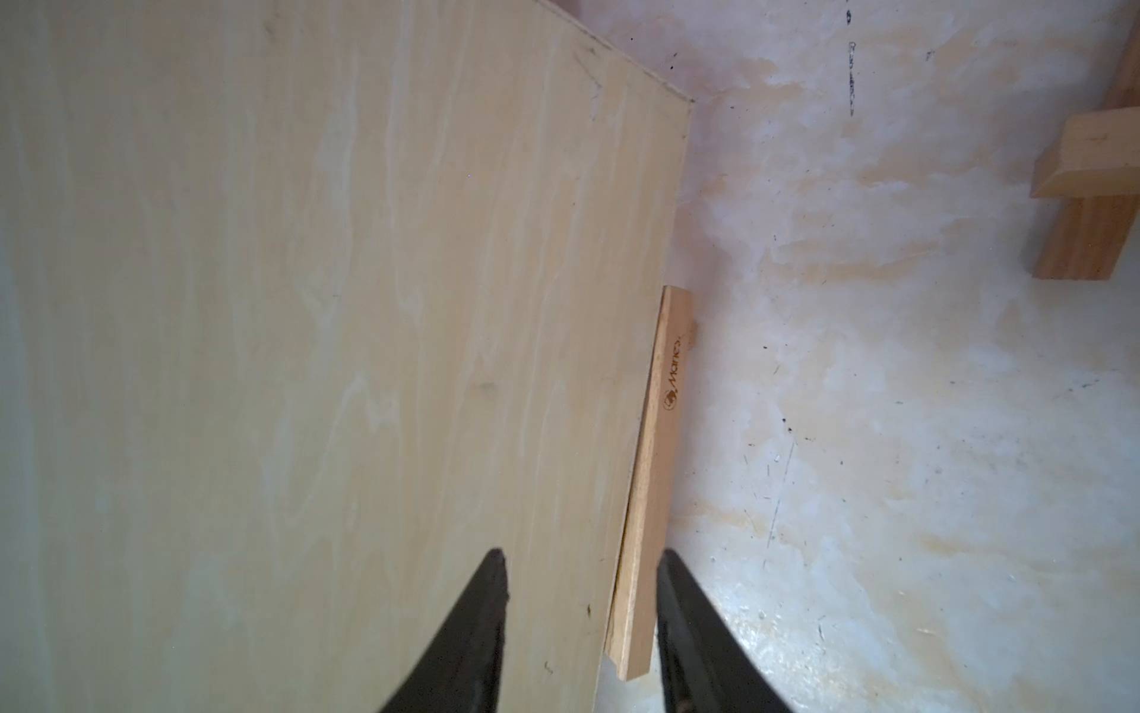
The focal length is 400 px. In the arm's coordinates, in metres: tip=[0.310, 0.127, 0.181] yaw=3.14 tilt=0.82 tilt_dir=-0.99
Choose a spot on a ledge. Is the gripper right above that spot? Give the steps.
Ledge: pixel (654, 482)
Where the gripper would land: (723, 491)
Offset right in the image ≈ -0.027 m
Offset up in the image ≈ 0.008 m
Image right, in the arm's axes = (cos(yaw), sin(yaw)) = (cos(3.14), sin(3.14)) = (-1.000, 0.002)
Image up, in the arm's axes = (-sin(yaw), cos(yaw)) = (-0.002, -1.000)
Move = offset right * image right + offset up * image up = -0.027 * (-1.000, 0.002) + 0.008 * (-0.002, -1.000) = (0.027, -0.008) m
Target = tip + move = (0.310, 0.127) + (0.027, -0.008) = (0.337, 0.119) m
Length of the move = sqrt(0.027^2 + (-0.008)^2) = 0.028 m
Lined up (within 0.02 m)? 0.028 >= 0.02, so no
